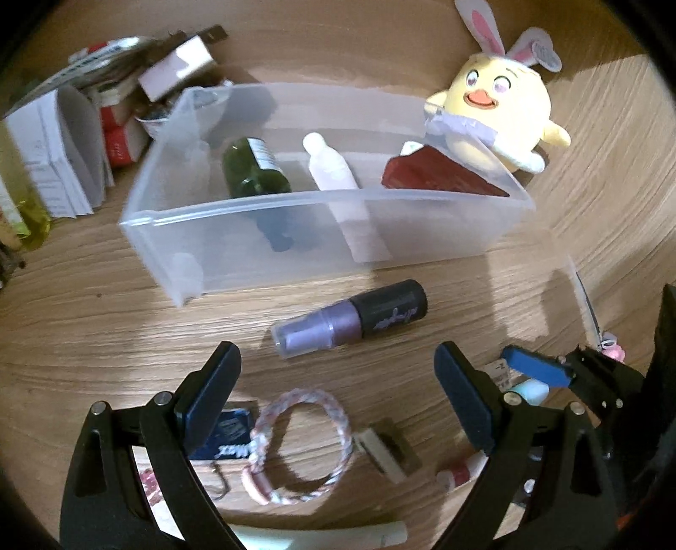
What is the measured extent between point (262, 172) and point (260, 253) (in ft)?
0.195

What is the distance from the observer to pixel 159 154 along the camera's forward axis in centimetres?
10.1

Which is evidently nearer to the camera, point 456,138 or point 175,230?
point 175,230

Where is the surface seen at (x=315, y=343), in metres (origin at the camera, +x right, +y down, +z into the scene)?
(-0.012, 0.036, 0.130)

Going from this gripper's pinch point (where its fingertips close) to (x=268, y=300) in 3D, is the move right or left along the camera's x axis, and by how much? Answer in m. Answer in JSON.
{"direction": "left", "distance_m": 0.043}

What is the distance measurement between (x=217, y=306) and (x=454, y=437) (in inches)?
6.64

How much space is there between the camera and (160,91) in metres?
0.155

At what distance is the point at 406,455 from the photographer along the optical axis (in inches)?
3.87

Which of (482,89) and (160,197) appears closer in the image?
(160,197)

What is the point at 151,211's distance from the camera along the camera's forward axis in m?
0.081

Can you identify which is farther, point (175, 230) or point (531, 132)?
point (531, 132)

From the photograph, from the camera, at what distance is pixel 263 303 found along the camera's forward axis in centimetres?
15.4

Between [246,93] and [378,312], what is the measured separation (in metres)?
0.203

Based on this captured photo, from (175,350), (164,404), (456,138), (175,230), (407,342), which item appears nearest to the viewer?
(164,404)

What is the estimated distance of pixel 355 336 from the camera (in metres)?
0.135

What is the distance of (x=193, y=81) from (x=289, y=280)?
0.758 ft

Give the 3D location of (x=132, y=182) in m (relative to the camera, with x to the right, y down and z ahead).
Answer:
(-0.205, -0.091, 0.186)

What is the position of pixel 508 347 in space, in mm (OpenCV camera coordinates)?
(125, 54, 155)

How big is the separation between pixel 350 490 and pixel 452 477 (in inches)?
2.35

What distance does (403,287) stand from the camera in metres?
0.149

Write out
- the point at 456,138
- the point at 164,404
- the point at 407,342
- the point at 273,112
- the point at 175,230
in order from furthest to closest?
the point at 456,138 > the point at 273,112 > the point at 407,342 > the point at 175,230 > the point at 164,404

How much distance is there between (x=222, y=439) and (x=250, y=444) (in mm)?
14

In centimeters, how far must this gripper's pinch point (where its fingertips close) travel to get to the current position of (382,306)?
3.1

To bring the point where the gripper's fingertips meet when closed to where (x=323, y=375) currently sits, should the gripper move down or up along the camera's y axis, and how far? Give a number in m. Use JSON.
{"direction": "down", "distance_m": 0.021}

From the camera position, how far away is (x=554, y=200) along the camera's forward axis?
268 mm

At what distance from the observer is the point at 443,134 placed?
0.233 m

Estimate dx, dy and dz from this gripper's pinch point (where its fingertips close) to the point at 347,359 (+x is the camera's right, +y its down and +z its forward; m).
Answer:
(0.006, 0.015, 0.014)
